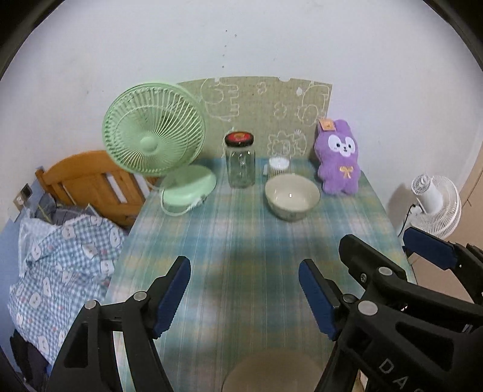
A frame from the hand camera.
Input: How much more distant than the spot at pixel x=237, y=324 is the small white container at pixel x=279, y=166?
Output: ~186 mm
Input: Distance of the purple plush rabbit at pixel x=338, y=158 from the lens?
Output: ~441 mm
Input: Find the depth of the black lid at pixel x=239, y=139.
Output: ~425 mm
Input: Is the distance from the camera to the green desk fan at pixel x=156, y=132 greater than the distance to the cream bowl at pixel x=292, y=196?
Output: No
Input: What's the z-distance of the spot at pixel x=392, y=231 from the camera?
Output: ~382 mm
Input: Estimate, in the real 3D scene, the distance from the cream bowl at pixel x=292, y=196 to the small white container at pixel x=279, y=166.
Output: ~87 mm
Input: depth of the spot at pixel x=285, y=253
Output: ~370 mm
